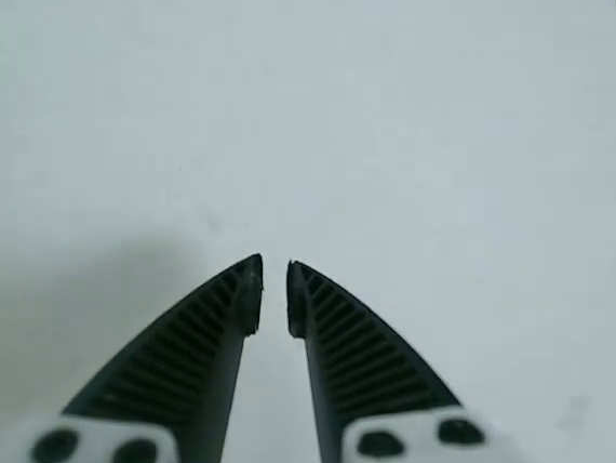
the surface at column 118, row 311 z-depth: 0.189 meters
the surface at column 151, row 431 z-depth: 0.077 meters
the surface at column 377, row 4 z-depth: 0.230 meters
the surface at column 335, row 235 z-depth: 0.208 meters
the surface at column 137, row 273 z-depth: 0.191 meters
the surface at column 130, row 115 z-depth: 0.192 meters
